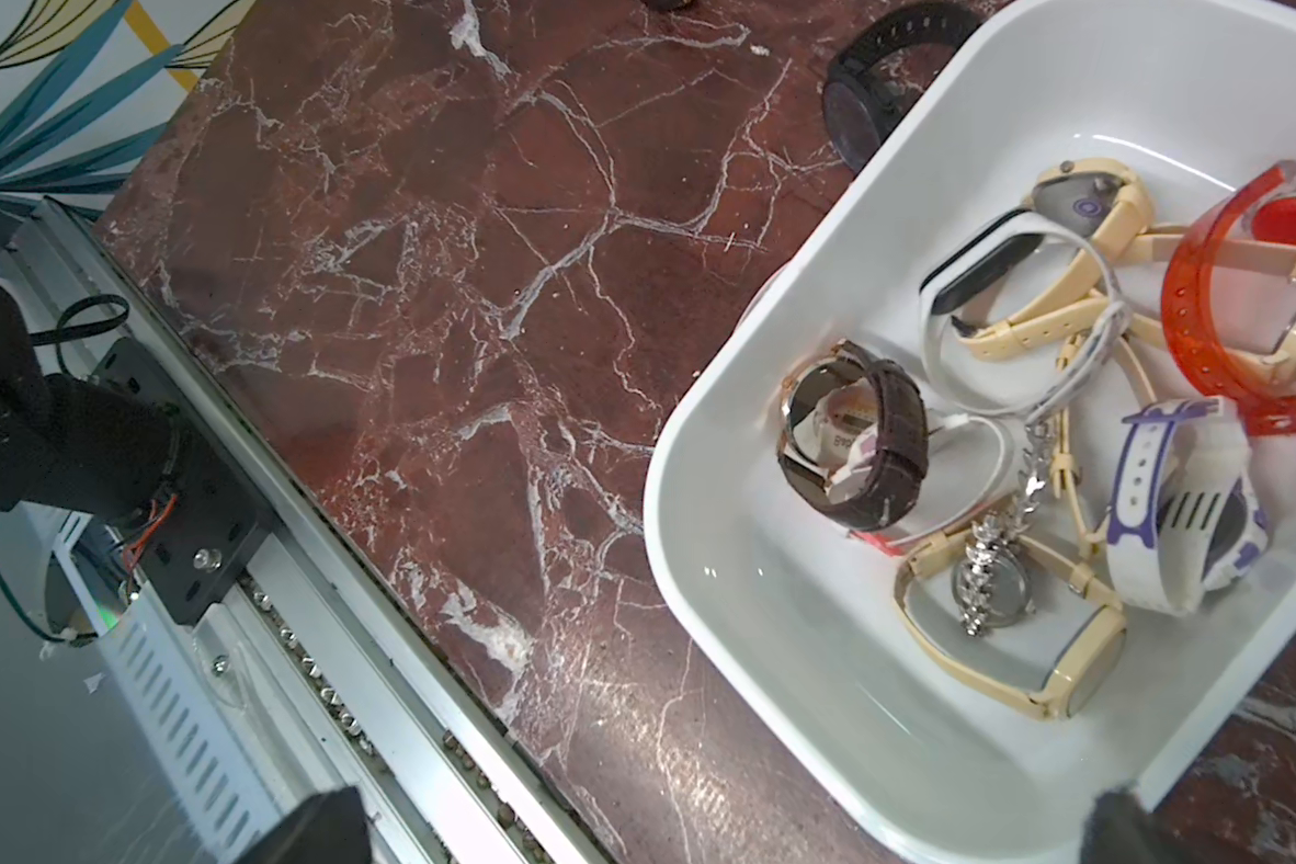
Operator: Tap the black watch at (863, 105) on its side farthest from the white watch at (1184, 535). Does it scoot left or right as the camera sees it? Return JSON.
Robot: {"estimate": "right"}
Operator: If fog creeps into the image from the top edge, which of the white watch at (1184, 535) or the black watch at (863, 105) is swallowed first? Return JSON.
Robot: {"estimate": "the black watch"}
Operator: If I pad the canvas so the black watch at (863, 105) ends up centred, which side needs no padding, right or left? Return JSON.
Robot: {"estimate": "left"}
